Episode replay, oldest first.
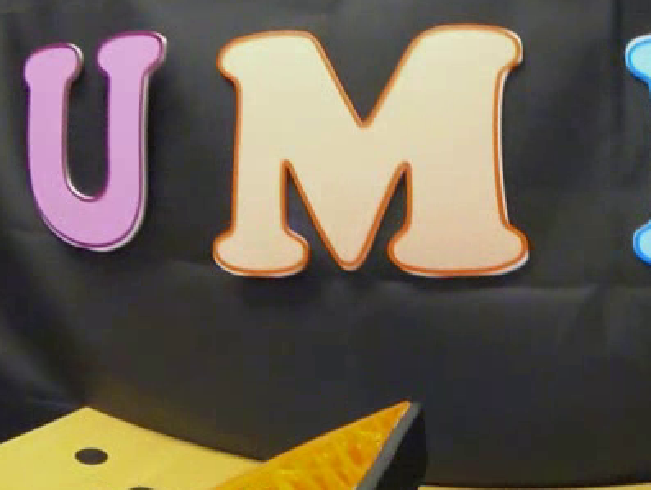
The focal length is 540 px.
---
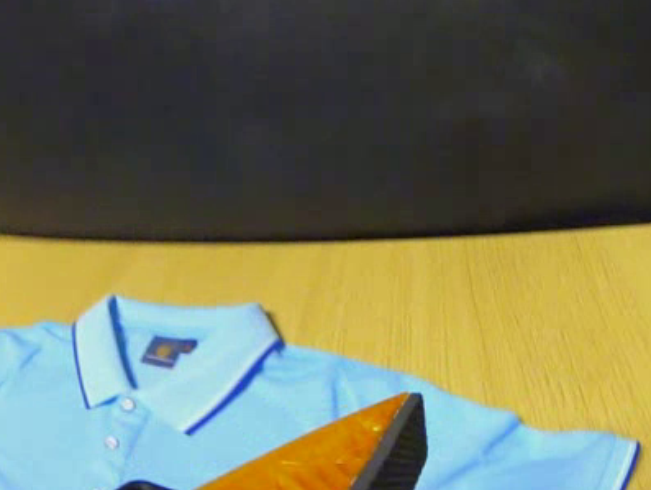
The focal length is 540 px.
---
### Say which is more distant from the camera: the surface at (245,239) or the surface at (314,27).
surface at (245,239)

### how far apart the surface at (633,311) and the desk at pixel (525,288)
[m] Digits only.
0.080

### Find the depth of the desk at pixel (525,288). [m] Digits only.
0.355

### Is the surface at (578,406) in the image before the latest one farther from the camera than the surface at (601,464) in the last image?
yes

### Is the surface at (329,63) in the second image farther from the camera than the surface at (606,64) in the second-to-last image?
no

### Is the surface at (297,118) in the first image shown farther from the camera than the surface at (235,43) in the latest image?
yes

